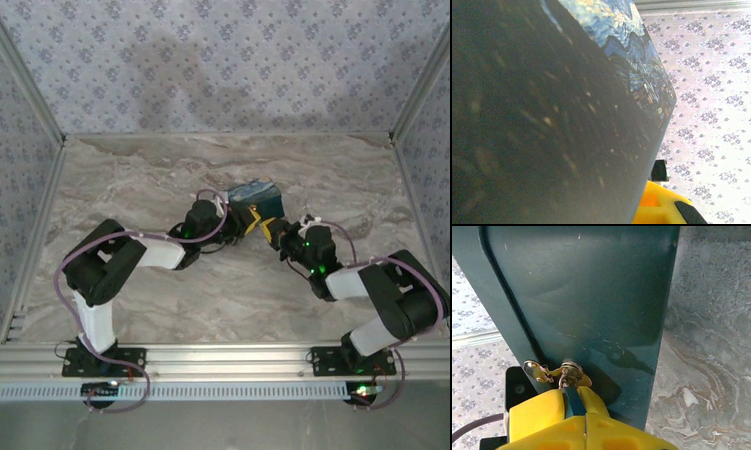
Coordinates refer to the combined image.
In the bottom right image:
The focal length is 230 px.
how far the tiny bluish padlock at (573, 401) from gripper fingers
0.5 inches
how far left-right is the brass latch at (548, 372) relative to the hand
left: 0.7 inches
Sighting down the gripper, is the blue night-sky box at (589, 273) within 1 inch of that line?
nope
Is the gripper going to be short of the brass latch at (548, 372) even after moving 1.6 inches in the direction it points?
nope
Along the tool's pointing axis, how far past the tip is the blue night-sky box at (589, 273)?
0.2 inches
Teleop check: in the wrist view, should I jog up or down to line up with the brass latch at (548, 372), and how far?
up: 0.2 inches
